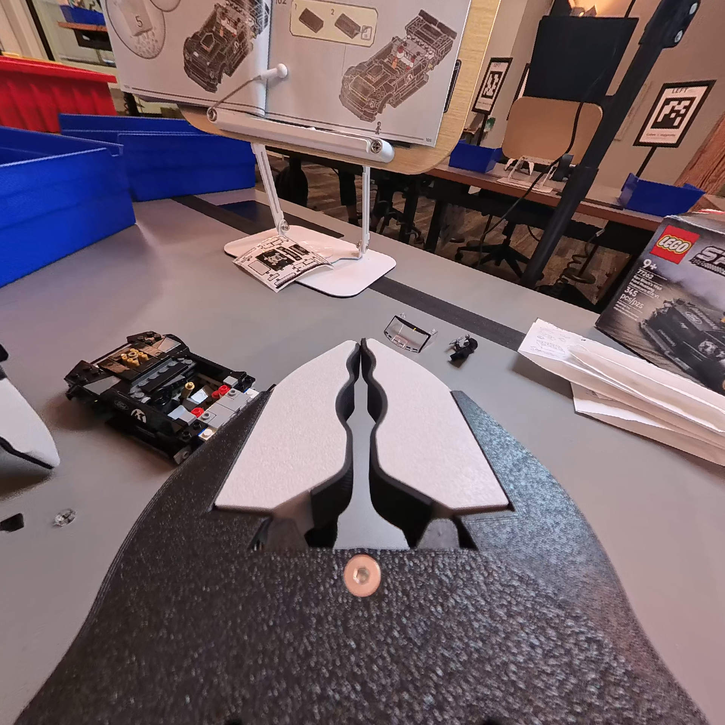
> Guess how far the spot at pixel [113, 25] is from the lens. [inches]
Around 12.5 in.
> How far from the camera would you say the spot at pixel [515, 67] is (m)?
About 3.491 m.
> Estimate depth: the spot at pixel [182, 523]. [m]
0.061 m, roughly.
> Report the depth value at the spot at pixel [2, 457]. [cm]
That's 18.6 cm.
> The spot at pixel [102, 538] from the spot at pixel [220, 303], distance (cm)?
About 24.2 cm.
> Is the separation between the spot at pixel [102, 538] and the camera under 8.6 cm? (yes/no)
No
